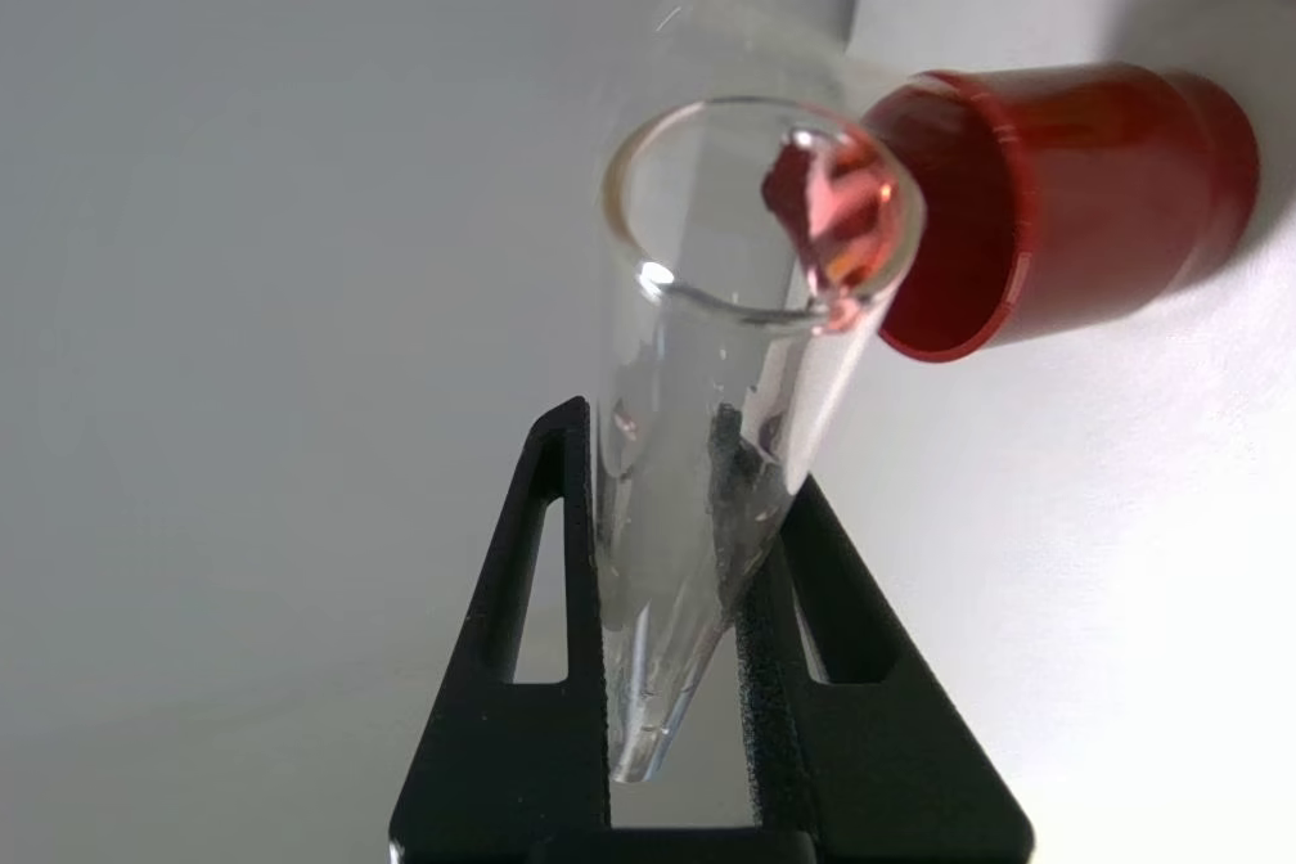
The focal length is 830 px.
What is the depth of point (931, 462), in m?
0.399
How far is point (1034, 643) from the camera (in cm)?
36.2
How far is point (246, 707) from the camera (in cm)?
52.9
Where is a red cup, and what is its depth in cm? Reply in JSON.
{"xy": [1065, 206], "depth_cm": 21.0}
